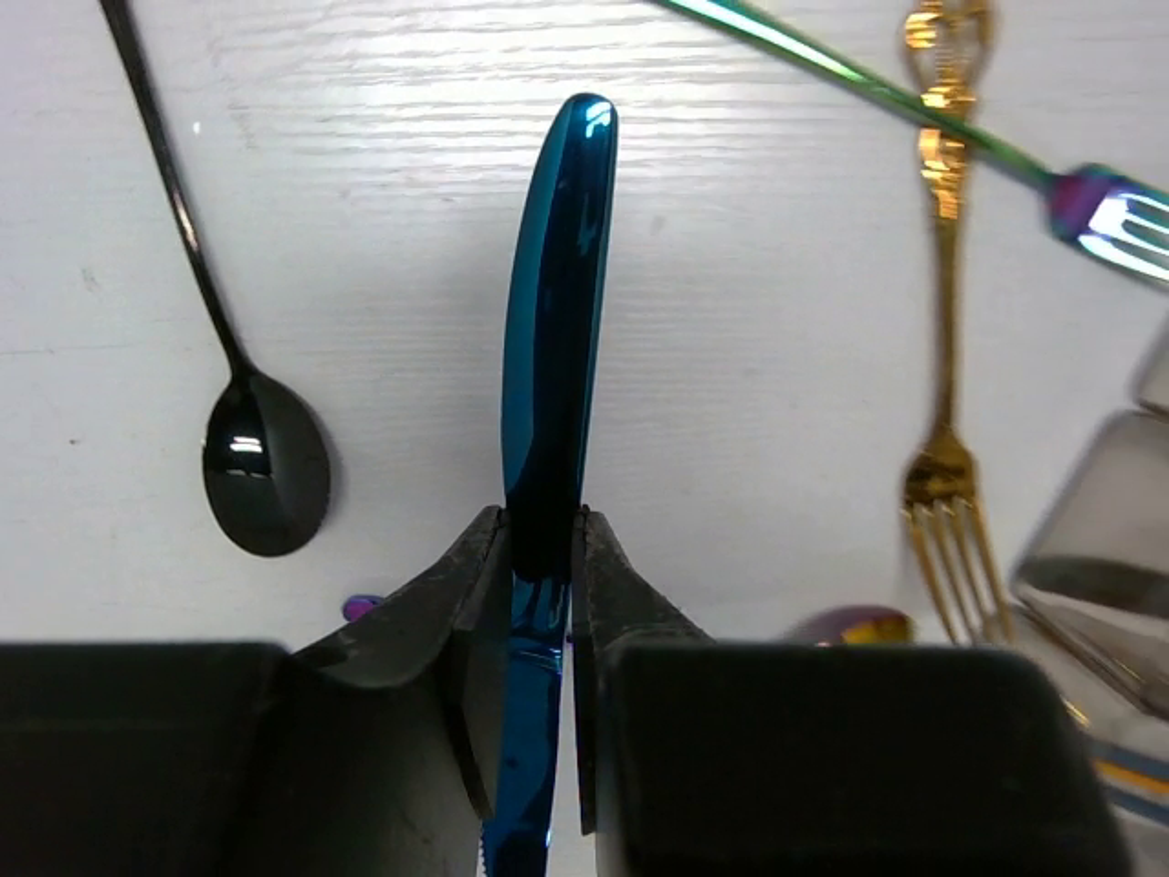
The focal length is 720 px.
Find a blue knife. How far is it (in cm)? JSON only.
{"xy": [558, 273], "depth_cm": 12.3}
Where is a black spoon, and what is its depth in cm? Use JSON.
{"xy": [265, 461], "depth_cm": 21.4}
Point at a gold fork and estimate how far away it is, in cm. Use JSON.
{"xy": [947, 35], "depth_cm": 19.9}
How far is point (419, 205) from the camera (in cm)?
20.7
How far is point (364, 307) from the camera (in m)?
0.22
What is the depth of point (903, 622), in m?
0.26
